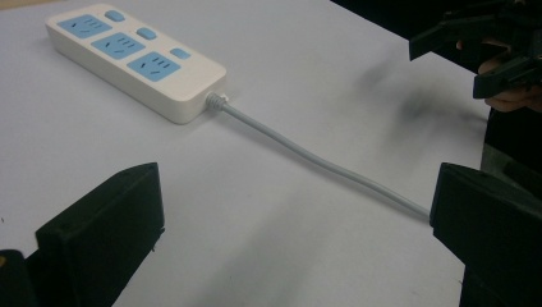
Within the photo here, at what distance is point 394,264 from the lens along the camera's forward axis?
21.3 cm

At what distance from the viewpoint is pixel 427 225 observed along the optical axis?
0.801 ft

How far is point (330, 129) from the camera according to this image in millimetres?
295

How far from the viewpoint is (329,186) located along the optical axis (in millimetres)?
246

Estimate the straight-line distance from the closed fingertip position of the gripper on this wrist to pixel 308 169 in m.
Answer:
0.142

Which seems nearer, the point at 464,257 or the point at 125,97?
the point at 464,257

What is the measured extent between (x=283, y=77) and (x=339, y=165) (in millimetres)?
135

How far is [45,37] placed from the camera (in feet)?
0.918

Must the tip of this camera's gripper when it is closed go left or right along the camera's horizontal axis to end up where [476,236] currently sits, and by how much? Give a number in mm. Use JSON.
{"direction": "right", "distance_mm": 43}

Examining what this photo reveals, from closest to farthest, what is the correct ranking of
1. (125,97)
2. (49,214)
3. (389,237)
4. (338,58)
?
(49,214) → (389,237) → (125,97) → (338,58)

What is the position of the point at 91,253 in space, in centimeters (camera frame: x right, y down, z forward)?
(-3.8, 2.1, 5.8)

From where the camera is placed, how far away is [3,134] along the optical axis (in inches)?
8.06

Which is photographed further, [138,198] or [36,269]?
[138,198]

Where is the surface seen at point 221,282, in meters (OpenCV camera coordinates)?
(-0.032, 0.082, 0.177)

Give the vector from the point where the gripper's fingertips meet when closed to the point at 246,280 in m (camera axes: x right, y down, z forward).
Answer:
(-0.026, 0.076, 0.068)

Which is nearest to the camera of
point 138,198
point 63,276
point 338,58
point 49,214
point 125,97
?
point 63,276

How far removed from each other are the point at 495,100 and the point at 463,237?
1.069 ft

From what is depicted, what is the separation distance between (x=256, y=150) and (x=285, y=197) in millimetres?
53

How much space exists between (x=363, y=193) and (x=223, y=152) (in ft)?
0.430

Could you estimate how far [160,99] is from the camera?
0.236 metres

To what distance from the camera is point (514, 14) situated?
0.258m

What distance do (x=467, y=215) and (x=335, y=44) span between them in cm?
39.7

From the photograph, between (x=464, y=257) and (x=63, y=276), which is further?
(x=464, y=257)

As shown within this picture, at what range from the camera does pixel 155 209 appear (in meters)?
0.081

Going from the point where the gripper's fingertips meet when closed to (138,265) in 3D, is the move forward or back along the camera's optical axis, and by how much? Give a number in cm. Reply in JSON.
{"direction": "back", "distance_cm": 3.9}

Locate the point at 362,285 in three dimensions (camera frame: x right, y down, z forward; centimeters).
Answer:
(6.5, 9.4, 19.7)

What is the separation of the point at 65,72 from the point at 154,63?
0.086 m
